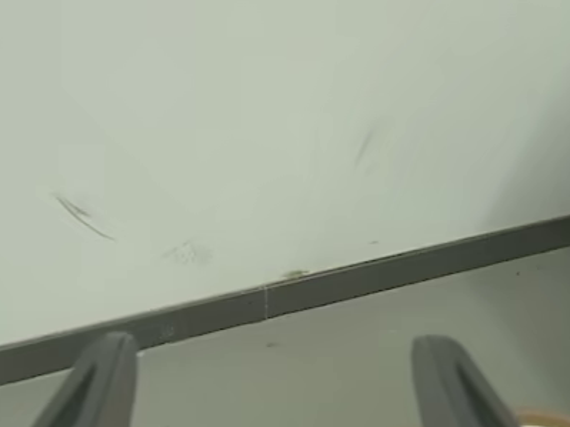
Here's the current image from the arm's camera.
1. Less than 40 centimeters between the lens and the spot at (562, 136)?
no
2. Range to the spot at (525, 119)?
0.654 meters
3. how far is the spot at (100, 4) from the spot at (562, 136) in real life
0.450 meters
